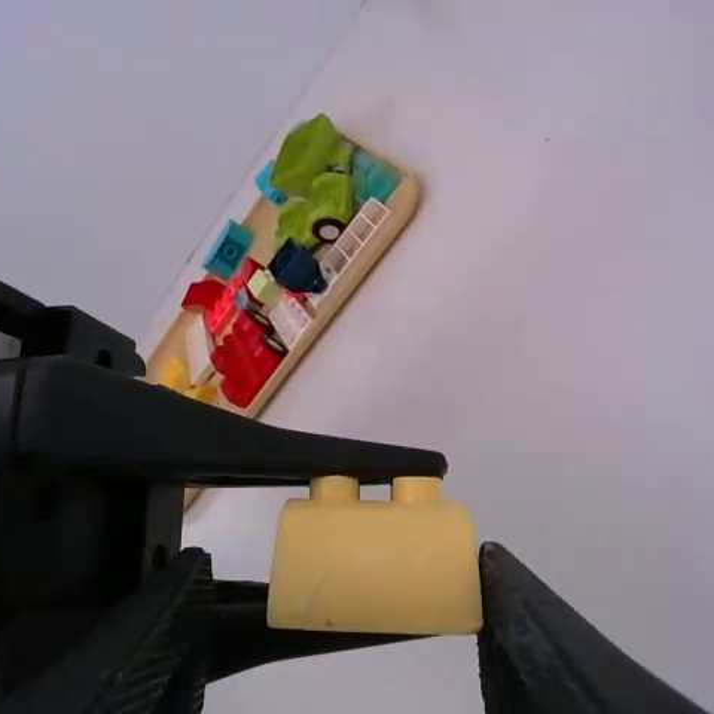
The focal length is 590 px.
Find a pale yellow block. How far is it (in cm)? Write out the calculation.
Pixel: (360, 565)
Endpoints: (273, 553), (476, 557)
Span in the image = √((476 - 273)² + (557 - 553)²) = 203 px
True span ≈ 3.2 cm
Depth = focal length × true span / span in the image = 590 × 3.2 / 203 = 9.3 cm
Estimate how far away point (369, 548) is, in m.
0.093
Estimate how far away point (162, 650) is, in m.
0.070
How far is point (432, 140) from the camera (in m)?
0.476
